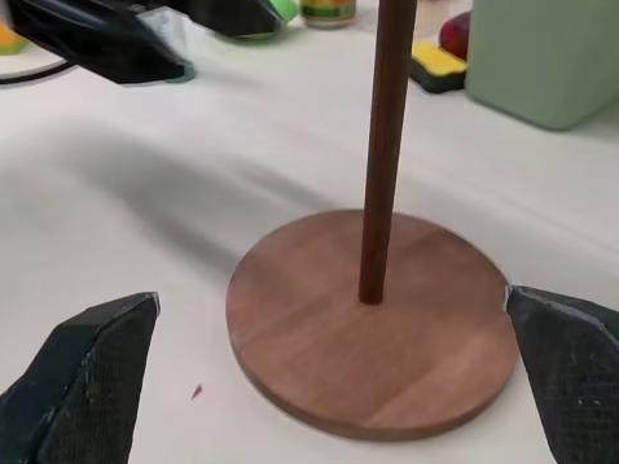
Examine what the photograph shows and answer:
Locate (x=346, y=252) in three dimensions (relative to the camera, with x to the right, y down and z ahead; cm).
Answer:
(2.0, 1.1, 28.1)

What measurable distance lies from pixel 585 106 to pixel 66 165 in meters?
0.385

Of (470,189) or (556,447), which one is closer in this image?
(556,447)

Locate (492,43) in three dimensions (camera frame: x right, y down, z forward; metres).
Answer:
(0.139, -0.144, 0.404)

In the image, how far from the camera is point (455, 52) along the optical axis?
18.37 inches

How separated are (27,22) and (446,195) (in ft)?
0.824

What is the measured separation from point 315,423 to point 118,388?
0.150 m

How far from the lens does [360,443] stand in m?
0.210

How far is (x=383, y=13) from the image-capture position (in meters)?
0.177

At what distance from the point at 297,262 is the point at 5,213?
200 mm

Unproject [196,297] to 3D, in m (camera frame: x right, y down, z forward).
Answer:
(-0.061, 0.035, 0.270)

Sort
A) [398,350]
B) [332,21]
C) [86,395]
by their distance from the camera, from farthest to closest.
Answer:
1. [332,21]
2. [398,350]
3. [86,395]

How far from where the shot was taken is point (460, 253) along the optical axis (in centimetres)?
28.0

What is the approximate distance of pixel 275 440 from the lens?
0.210 m

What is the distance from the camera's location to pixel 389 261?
0.275 m

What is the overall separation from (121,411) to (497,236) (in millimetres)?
270

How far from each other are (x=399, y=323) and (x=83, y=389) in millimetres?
196

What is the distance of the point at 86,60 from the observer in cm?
19.7

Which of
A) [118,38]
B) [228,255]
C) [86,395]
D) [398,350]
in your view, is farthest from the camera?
[228,255]

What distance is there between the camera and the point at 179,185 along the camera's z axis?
1.135 feet

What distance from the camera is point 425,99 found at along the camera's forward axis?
450 mm

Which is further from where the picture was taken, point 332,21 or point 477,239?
point 332,21
